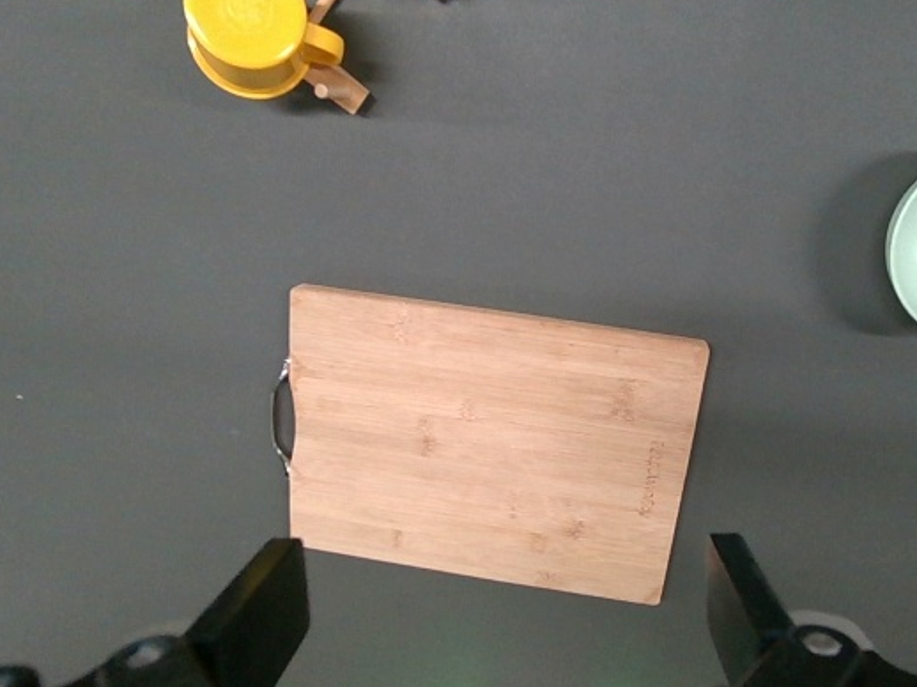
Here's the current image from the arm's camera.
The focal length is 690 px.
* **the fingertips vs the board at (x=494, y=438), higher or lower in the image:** lower
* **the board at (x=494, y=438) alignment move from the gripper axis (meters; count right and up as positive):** -0.037, -0.068
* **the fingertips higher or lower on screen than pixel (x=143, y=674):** higher
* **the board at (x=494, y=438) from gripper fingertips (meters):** 0.397
